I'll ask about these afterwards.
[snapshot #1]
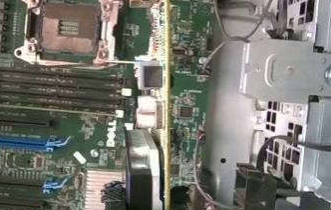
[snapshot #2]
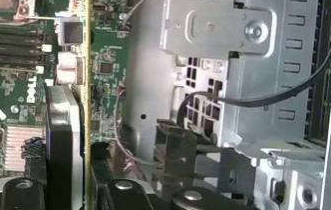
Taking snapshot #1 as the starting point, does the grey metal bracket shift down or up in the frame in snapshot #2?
up
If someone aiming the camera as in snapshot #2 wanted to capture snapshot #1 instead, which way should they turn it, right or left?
left
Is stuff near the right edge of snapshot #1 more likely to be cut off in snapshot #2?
no
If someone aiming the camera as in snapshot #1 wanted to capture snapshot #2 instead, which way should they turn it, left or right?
right
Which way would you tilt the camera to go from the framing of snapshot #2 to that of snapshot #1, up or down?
up
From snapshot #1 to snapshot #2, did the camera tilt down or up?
down
